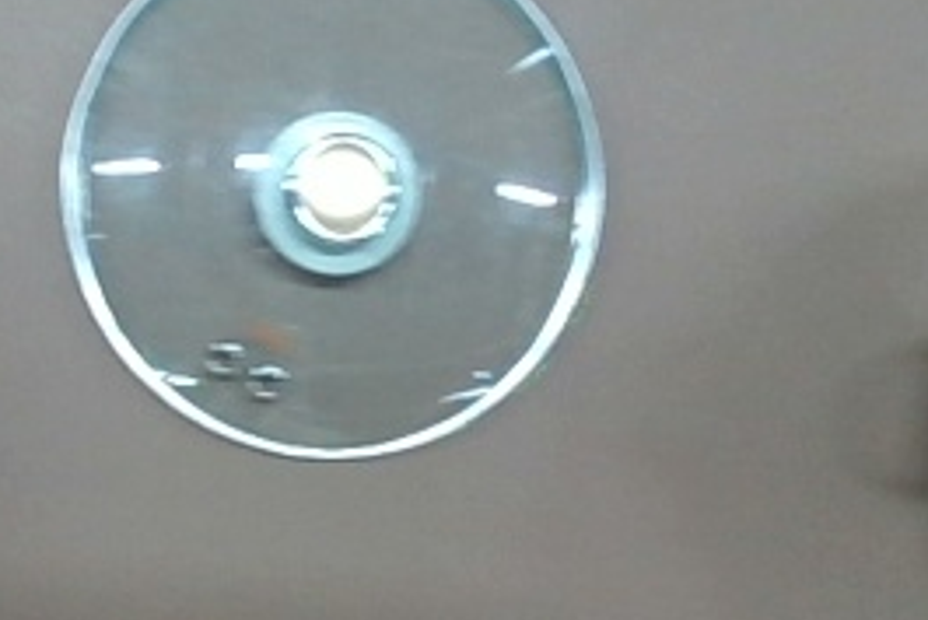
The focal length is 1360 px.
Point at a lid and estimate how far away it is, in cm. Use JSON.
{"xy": [334, 162], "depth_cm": 58.7}
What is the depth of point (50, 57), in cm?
60.3
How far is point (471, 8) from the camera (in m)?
0.609
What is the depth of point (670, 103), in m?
0.619
